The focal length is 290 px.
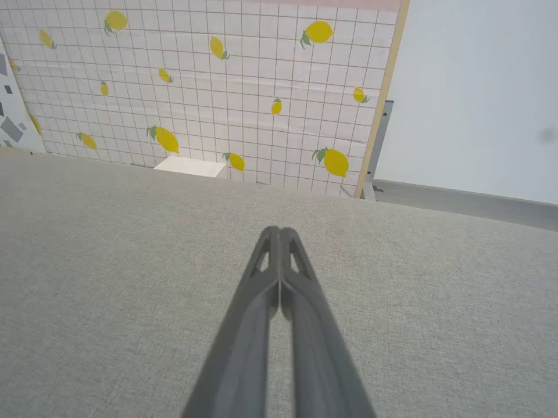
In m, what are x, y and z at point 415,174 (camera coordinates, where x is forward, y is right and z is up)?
(1.062, 0.500, 0.126)

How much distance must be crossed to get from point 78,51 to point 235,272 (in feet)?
3.353

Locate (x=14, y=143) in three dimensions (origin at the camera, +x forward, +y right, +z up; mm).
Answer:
(1159, -1133, 284)

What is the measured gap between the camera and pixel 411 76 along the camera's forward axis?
2.933ft

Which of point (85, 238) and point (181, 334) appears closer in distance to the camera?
point (181, 334)

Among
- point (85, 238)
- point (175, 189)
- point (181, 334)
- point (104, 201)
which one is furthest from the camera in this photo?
point (175, 189)

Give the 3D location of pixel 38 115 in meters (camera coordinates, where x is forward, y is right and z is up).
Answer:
(1.055, -0.931, 0.362)

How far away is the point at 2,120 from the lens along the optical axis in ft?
3.616

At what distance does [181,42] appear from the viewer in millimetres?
814

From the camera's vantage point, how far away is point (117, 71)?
897 mm

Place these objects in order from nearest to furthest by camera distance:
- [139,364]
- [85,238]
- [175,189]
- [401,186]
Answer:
[139,364], [85,238], [175,189], [401,186]

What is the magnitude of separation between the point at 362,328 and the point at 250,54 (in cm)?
78.5

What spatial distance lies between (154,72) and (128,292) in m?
0.834

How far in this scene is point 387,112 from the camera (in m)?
0.947

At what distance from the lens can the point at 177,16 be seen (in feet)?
2.555

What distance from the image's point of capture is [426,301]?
0.903 feet

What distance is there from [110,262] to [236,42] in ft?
2.373

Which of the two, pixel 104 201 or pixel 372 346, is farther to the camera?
pixel 104 201

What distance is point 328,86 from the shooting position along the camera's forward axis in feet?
2.638

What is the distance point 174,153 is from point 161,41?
360mm

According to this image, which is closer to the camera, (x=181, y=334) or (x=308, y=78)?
(x=181, y=334)

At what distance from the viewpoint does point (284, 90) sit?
0.832 meters

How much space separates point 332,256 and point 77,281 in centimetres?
25.9
